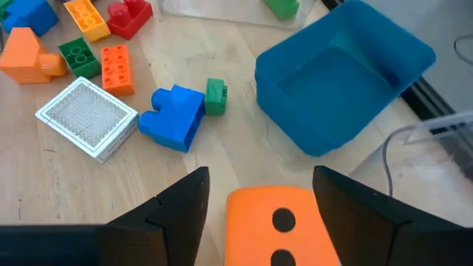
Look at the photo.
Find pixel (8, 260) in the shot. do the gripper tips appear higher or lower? Higher.
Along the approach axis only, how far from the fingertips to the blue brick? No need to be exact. About 15 cm.
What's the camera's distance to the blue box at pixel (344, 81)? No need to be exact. About 33 cm.
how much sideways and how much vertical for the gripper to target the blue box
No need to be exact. Right by 14 cm, up by 1 cm.
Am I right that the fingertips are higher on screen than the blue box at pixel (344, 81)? No.
